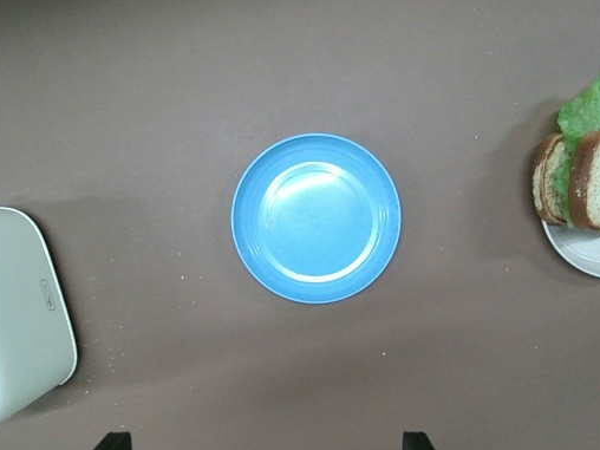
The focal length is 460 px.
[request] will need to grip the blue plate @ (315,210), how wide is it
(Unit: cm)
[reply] About 19.6 cm
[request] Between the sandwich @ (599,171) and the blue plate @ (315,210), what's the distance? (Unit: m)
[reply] About 0.299 m
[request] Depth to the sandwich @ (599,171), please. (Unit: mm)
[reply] About 459 mm
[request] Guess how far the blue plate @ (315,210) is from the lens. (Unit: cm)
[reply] About 54.8 cm
